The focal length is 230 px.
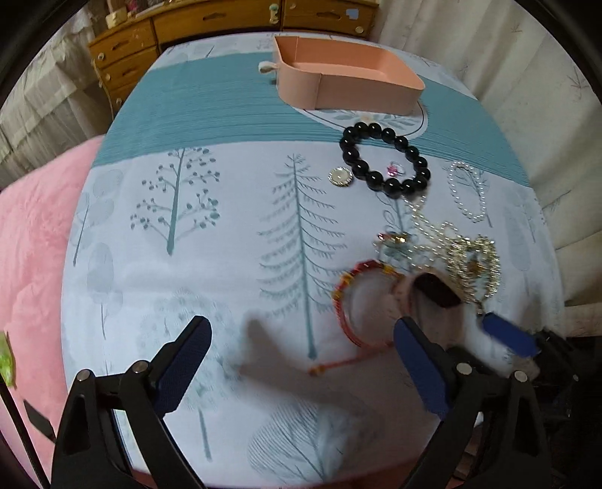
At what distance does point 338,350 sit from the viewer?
147 mm

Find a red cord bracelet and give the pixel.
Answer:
(347,301)

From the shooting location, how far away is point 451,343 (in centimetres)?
15.3

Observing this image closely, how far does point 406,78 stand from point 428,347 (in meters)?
0.327

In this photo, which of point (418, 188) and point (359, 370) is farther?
point (418, 188)

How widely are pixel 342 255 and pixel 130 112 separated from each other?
32.5 centimetres

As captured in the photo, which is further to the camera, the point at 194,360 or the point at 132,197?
the point at 132,197

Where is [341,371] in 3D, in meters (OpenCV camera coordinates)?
(0.029, 0.079, 0.142)

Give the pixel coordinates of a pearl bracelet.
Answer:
[468, 192]

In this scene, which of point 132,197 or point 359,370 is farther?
point 132,197

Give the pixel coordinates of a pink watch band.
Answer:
[425,291]

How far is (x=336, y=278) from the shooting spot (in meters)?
0.162

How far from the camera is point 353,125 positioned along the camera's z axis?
0.200 meters

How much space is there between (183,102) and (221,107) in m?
0.059

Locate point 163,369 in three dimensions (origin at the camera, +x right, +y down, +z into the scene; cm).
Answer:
(-5.0, 4.2, 6.7)

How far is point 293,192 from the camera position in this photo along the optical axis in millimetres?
180

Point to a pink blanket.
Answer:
(29, 245)

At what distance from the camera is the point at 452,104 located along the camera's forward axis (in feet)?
0.893

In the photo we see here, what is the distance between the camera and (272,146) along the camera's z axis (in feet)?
0.635

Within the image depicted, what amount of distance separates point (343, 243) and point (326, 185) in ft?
0.172

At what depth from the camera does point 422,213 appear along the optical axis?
7.33 inches

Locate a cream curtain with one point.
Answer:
[545,94]

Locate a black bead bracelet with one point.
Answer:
(383, 160)
